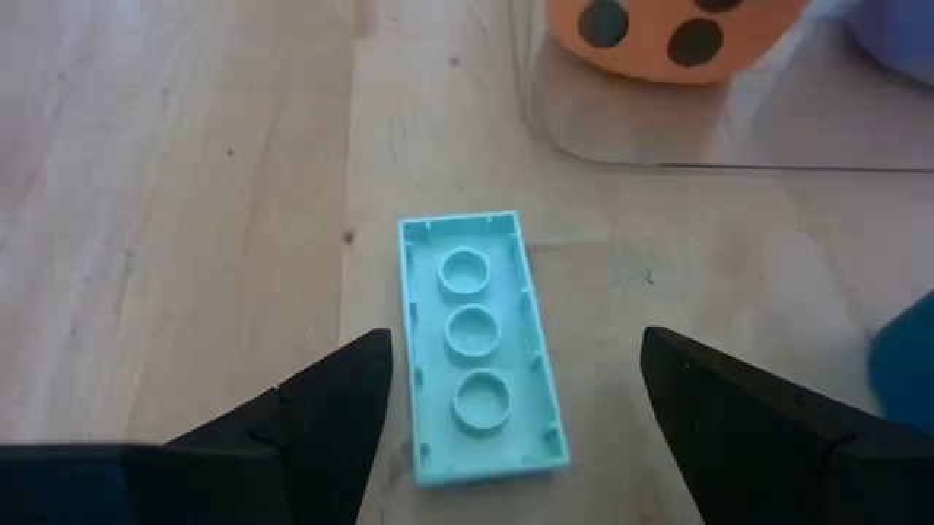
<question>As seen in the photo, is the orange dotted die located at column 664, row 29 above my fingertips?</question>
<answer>Yes</answer>
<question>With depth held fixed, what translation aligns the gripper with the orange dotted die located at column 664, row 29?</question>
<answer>Right: 5.0 cm / up: 7.3 cm</answer>
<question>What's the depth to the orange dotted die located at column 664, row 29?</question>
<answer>14.6 cm</answer>
